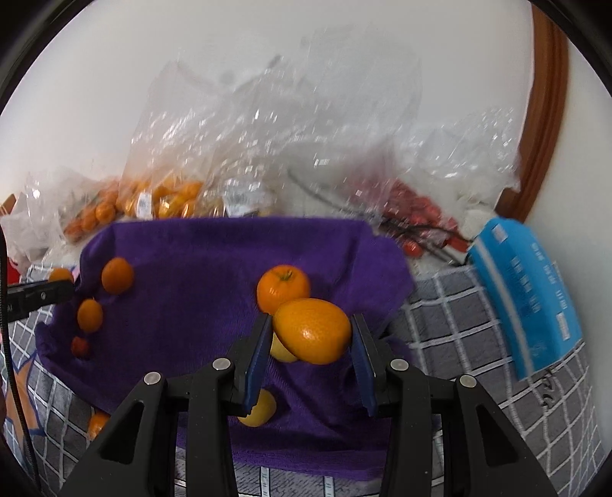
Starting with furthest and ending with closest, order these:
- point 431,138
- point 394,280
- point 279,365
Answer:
point 431,138 > point 394,280 > point 279,365

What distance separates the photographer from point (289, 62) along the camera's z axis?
231 mm

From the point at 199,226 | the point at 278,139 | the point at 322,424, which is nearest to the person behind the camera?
the point at 322,424

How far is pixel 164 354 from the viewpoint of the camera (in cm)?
15.9

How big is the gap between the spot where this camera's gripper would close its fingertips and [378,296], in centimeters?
6.7

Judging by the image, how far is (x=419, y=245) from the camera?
9.28 inches

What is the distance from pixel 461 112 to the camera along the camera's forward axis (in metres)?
0.263

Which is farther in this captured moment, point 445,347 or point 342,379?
point 445,347

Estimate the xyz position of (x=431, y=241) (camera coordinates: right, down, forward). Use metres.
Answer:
(0.135, -0.022, 0.239)

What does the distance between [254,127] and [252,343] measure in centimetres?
21.9

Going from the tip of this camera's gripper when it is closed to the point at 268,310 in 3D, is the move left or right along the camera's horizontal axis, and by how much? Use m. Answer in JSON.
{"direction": "left", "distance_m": 0.033}

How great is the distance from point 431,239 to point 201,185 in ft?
0.981

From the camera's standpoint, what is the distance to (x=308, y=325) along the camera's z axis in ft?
0.331

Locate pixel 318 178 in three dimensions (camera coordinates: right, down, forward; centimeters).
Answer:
(0.8, -8.0, 22.3)

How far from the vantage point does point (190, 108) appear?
0.746 ft

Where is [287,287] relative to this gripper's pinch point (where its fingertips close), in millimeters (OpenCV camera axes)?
(-17, -17, 41)

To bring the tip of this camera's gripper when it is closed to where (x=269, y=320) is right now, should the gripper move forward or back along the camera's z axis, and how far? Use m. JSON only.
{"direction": "back", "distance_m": 0.021}

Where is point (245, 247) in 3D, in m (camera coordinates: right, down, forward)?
(-0.066, -0.013, 0.235)

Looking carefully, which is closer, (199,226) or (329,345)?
(329,345)

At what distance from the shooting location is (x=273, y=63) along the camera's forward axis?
234 millimetres

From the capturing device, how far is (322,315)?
10.5cm

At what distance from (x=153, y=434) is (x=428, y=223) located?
287mm

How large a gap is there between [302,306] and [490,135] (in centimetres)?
31.6

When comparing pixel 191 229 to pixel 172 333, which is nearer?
pixel 172 333

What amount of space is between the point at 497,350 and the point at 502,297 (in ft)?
0.166

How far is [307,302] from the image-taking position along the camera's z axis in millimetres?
113

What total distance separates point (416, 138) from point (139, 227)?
1.290ft
